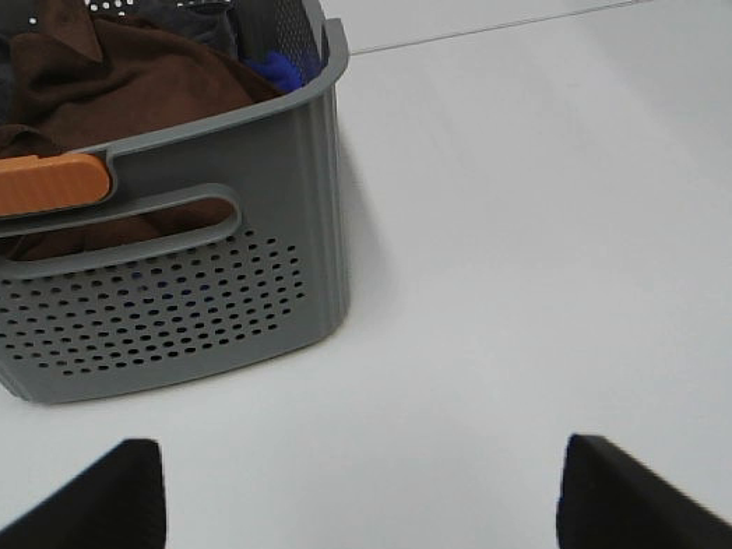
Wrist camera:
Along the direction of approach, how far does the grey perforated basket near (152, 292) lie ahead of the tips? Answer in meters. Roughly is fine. 0.25 m
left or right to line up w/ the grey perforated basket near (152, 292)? Left
